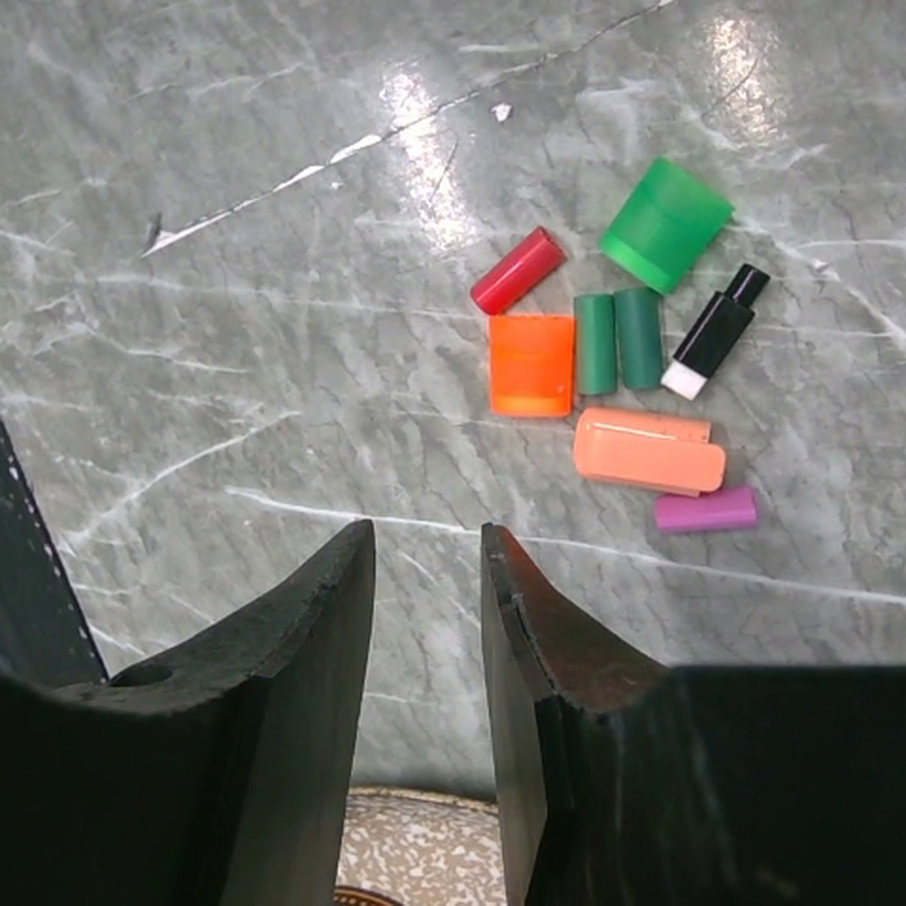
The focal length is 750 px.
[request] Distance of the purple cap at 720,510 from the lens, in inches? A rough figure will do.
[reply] 9in.
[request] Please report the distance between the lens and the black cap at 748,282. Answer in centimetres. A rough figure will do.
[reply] 21cm.
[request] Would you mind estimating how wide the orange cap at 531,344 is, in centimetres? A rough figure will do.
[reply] 3cm.
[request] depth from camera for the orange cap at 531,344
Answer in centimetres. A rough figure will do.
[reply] 23cm.
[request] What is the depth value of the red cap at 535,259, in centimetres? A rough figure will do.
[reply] 23cm.
